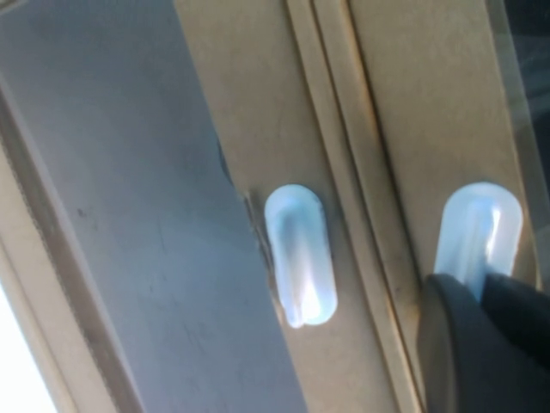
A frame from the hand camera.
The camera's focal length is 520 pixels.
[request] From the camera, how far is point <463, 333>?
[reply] approx. 85 millimeters
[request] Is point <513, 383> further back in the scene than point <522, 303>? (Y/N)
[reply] N
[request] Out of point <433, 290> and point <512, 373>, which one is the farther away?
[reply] point <433, 290>
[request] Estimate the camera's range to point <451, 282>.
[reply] approx. 107 millimeters
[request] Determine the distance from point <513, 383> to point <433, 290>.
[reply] approx. 43 millimeters
